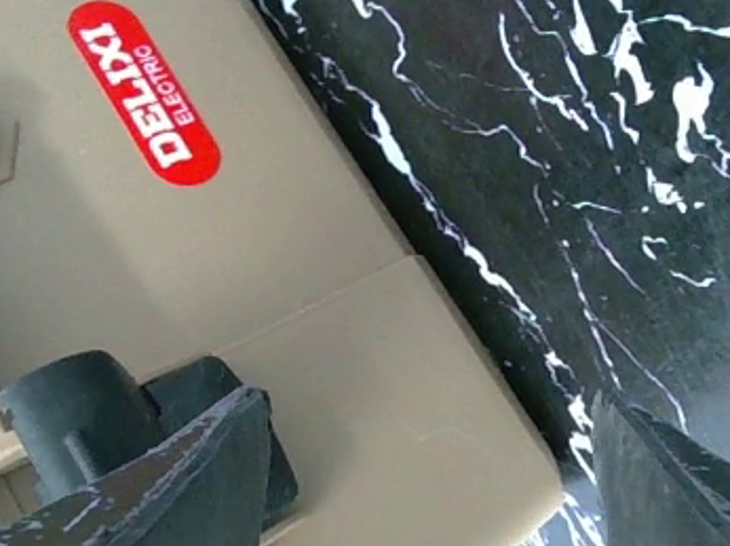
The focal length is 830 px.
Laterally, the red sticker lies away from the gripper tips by 103 mm to the left.
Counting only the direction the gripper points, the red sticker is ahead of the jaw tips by 159 mm.
